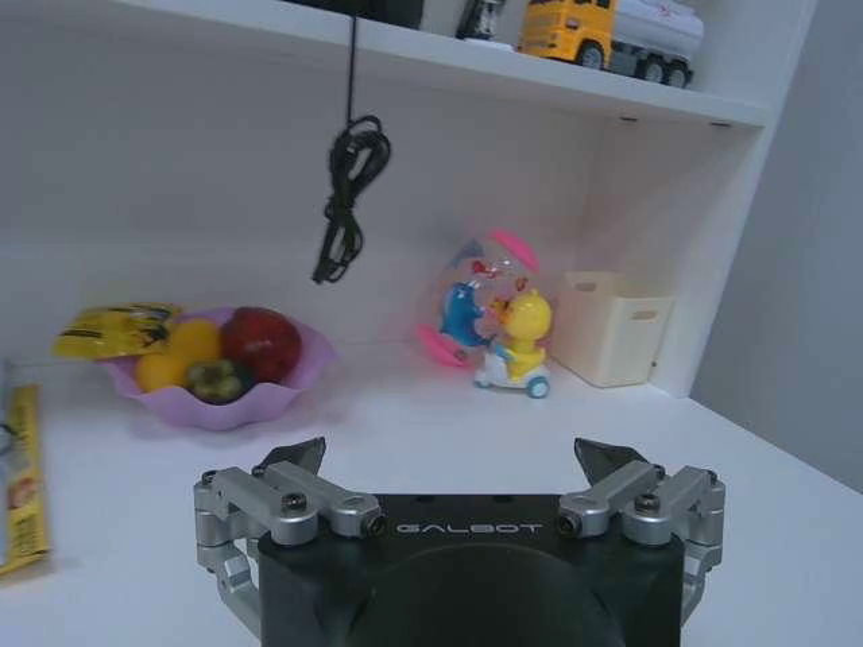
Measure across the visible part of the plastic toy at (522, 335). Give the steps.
Real size ≈ 11.6 cm
Endpoints: (511, 387), (532, 290)
Apparent size = sqrt((532 - 511)^2 + (387 - 290)^2) = 99 px
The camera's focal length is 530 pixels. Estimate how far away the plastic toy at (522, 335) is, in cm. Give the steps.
Depth = focal length * real size / apparent size = 530 * 11.6 / 99 = 62.1 cm
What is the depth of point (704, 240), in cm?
62.8
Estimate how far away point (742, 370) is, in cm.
94.1
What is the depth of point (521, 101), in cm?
66.1
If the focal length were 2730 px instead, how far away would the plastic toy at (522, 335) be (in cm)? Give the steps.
Depth = focal length * real size / apparent size = 2730 * 11.6 / 99 = 319.9 cm
